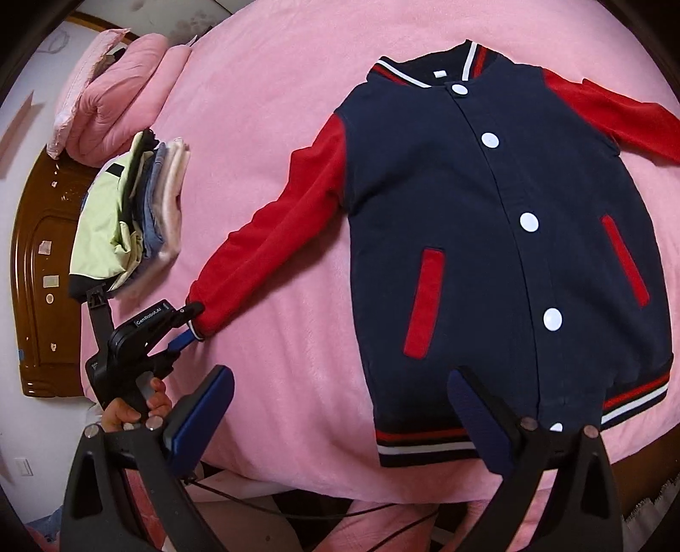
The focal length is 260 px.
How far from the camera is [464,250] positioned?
0.182 metres

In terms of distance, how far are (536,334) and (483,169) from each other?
0.453 feet

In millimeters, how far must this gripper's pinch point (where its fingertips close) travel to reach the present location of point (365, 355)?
85

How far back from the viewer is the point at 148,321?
0.757 ft

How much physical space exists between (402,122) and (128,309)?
0.649m

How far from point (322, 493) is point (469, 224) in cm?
32.2

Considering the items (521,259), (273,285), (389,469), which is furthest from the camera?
(273,285)

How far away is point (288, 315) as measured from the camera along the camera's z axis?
25.2 centimetres

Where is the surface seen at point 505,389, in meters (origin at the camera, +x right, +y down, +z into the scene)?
(0.120, 0.073, 0.156)

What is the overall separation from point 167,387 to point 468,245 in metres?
0.481

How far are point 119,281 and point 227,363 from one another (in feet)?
0.866

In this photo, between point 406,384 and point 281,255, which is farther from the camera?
point 281,255

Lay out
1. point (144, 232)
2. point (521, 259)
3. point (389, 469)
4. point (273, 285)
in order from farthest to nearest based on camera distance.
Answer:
point (144, 232), point (273, 285), point (389, 469), point (521, 259)

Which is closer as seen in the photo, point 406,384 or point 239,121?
point 406,384

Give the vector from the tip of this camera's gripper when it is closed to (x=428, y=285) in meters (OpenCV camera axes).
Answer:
(0.065, -0.041, 0.063)

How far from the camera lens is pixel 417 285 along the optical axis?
0.196 metres

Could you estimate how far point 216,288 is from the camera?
0.283 meters

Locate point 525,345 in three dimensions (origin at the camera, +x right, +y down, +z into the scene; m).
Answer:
(0.134, 0.040, 0.153)

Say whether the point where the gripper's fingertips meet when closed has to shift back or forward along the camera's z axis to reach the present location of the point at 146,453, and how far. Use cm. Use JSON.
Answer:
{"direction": "back", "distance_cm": 8.2}

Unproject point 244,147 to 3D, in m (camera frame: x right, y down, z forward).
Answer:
(-0.143, -0.210, 0.321)

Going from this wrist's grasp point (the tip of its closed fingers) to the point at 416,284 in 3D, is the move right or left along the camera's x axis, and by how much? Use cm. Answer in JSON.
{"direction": "right", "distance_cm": 5.6}

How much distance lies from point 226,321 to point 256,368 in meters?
0.071

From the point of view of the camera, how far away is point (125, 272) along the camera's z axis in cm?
30.7

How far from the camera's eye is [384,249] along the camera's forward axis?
210mm

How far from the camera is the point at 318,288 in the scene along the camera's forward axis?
0.241 m

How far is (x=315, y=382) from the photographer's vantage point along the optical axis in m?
0.234
